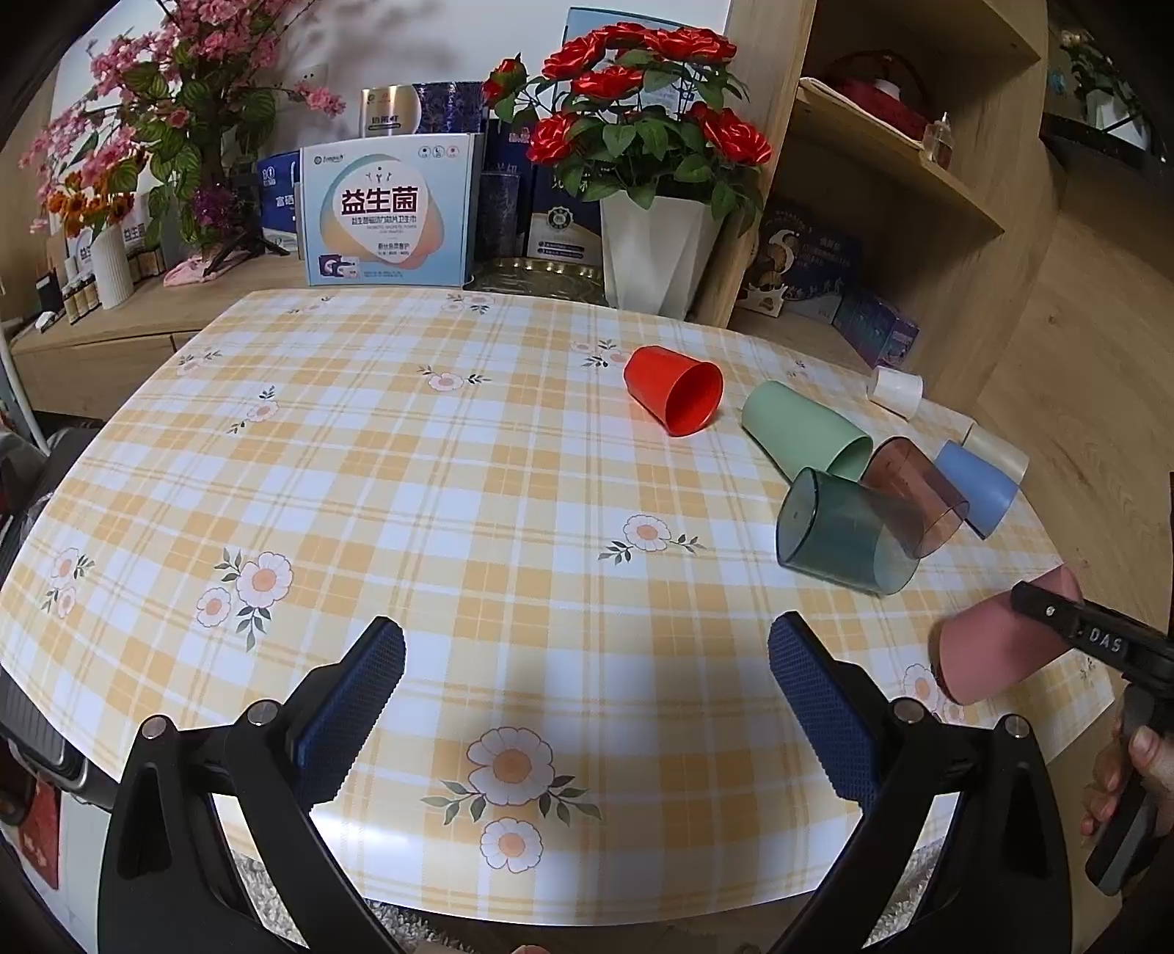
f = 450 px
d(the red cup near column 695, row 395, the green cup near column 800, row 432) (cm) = 10.1
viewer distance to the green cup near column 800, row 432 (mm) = 323
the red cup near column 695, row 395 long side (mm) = 85
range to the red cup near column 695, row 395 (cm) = 38.4
